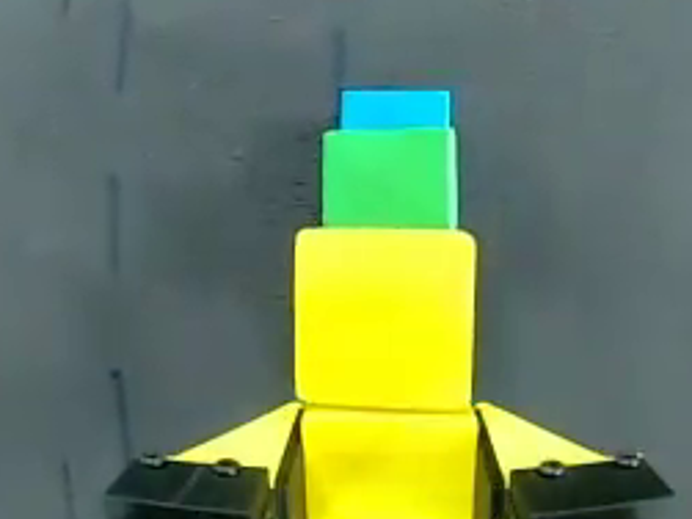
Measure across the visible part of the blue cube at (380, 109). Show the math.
Real size ≈ 3.1 cm
Opposite edges: (340, 109), (453, 109)
Apparent size = 453 - 340 = 113 px
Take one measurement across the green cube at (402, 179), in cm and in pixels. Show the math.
Real size ≈ 2.8 cm
Opposite edges: (323, 179), (456, 179)
Apparent size = 456 - 323 = 133 px
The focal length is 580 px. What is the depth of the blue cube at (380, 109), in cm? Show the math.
Distance from the camera = focal length × real size / apparent size = 580 × 3.1 / 113 = 15.9 cm
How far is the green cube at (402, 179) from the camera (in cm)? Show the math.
Distance from the camera = focal length × real size / apparent size = 580 × 2.8 / 133 = 12.2 cm
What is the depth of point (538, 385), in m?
0.176
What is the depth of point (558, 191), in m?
0.180
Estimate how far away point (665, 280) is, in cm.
17.5
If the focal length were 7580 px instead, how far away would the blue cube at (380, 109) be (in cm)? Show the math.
Distance from the camera = focal length × real size / apparent size = 7580 × 3.1 / 113 = 207.9 cm
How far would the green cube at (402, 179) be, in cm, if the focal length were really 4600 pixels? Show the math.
Distance from the camera = focal length × real size / apparent size = 4600 × 2.8 / 133 = 96.8 cm
